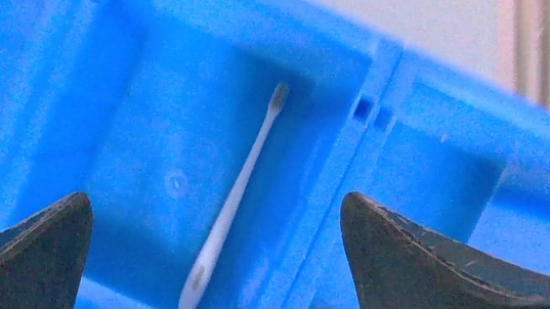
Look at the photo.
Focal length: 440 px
What is the current distance between the fingertips and the white toothbrush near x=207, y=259? Give it in cm. Round it.

19cm.

